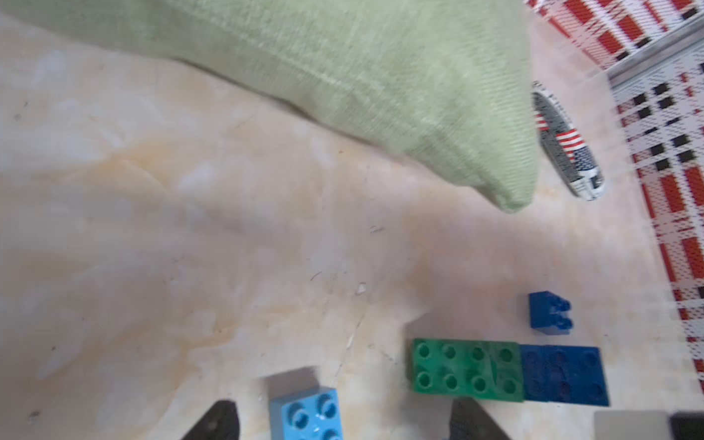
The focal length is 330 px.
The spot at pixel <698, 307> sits 23.0 in from the camera.
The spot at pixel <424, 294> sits 10.1 in from the camera.
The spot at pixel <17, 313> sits 5.2 in from the camera.
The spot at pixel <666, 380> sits 17.8 in from the camera.
